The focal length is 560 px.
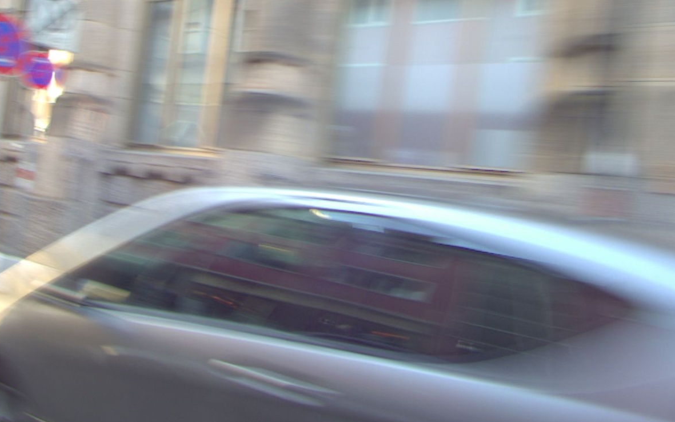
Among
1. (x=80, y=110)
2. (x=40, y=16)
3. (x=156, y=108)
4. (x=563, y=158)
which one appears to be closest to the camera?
(x=563, y=158)

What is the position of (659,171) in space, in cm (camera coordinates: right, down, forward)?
(231, -28, 446)

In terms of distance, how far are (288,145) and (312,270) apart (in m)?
2.80

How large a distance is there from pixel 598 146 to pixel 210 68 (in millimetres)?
5213

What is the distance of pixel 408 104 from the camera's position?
6371 millimetres

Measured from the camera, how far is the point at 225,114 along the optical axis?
7.71m

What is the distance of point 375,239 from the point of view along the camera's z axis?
195 cm

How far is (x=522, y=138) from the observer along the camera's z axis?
5819 millimetres

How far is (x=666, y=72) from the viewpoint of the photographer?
4479mm

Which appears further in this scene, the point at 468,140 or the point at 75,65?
the point at 75,65

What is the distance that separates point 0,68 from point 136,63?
327 cm

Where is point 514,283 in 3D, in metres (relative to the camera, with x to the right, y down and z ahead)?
(0.55, 0.22, 1.90)

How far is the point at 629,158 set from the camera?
453 cm

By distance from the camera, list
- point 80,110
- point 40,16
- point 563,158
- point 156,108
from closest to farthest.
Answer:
1. point 563,158
2. point 40,16
3. point 80,110
4. point 156,108

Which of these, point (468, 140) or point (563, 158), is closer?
point (563, 158)

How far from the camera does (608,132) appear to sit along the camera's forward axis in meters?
4.78

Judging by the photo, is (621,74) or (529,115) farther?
(529,115)

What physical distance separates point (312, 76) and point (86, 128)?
3490mm

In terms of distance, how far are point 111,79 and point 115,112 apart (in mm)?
481

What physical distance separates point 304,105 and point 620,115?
3006 mm

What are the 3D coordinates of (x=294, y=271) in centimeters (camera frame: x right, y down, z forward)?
(-28, 38, 364)

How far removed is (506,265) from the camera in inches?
73.2

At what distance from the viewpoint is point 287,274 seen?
3630mm
